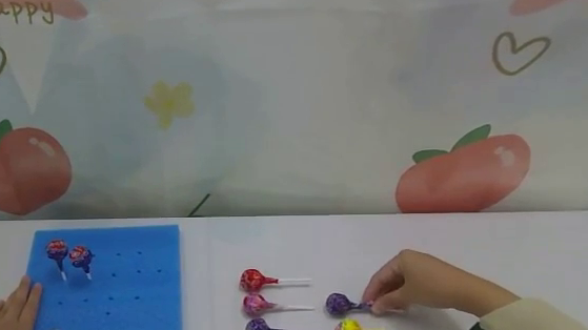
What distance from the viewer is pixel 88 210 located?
0.757m

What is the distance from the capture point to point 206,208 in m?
0.751

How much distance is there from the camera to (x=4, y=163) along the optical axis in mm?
646

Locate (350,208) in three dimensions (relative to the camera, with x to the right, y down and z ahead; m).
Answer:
(0.074, 0.068, 0.758)

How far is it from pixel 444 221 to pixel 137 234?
0.403 meters

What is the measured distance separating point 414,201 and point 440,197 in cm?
3.3

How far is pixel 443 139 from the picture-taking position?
27.24 inches

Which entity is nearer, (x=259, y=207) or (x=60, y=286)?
(x=60, y=286)

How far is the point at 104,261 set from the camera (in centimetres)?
57.4

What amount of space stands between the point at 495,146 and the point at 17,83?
59.9 centimetres

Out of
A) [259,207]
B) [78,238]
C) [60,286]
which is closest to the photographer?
[60,286]

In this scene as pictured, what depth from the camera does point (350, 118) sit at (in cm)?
66.3

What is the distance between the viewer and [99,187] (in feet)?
2.373

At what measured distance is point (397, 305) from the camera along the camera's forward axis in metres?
0.579

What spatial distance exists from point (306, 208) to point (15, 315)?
43.3 centimetres

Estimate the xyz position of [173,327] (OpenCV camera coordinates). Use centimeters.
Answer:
(-12.5, 19.6, 52.8)

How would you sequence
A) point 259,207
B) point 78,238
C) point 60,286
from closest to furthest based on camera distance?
point 60,286 < point 78,238 < point 259,207

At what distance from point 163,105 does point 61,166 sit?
21.5 cm

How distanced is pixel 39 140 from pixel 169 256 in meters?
0.268

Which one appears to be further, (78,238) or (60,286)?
(78,238)

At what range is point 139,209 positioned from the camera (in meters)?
0.750

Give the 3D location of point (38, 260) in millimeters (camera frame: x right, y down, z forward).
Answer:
(-304, 128, 559)
